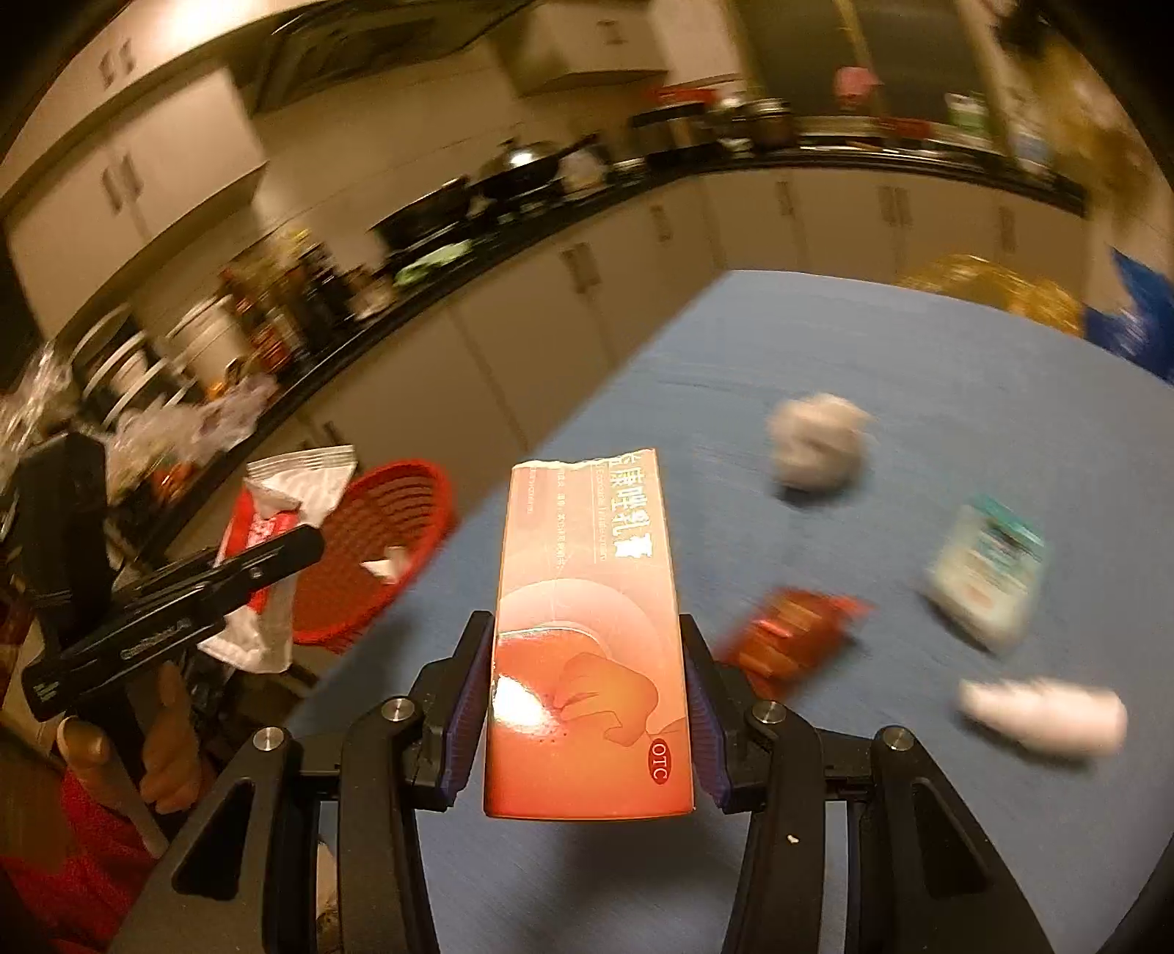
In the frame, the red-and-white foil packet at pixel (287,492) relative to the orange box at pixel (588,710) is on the left.
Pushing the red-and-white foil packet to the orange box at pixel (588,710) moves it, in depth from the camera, closer
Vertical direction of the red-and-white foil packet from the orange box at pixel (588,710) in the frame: up
